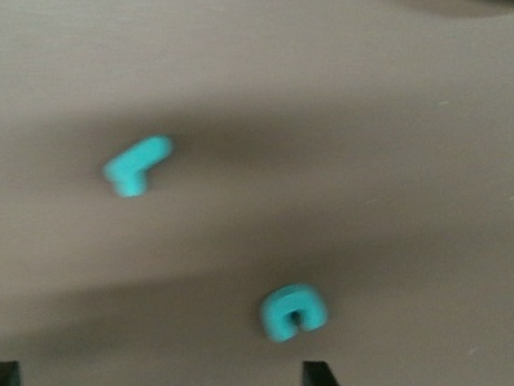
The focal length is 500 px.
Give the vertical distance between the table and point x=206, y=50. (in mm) 0
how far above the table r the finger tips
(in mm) 62
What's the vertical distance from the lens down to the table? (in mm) 208
